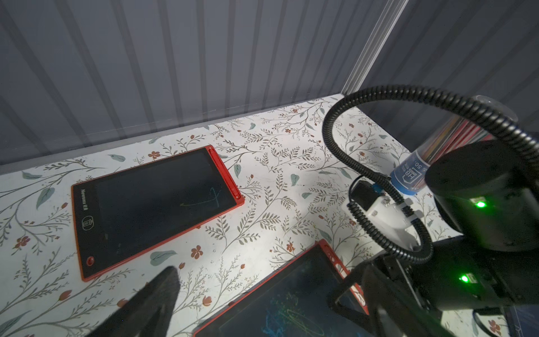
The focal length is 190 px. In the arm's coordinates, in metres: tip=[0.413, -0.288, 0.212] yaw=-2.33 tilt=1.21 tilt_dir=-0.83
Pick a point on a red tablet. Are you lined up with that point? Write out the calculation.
Red tablet: at (135, 207)
Where the gripper would land, going straight down: (239, 320)
Gap right in the picture ≈ -0.172 m
Gap up in the picture ≈ 0.125 m
Picture right, in the arm's axes = (cos(yaw), sin(yaw)) = (cos(-2.33), sin(-2.33)) = (-0.688, -0.725)
Picture up, in the arm's axes = (-sin(yaw), cos(yaw)) = (0.725, -0.688)
Move = gap right × picture right + gap up × picture up = -0.172 × (-0.688, -0.725) + 0.125 × (0.725, -0.688) = (0.209, 0.039) m
Target = tip + move = (0.413, -0.288) + (0.209, 0.039) = (0.622, -0.249) m
Length of the move = √(0.209² + 0.039²) = 0.213 m
Lined up (within 0.02 m)? 0.213 ≥ 0.02, so no
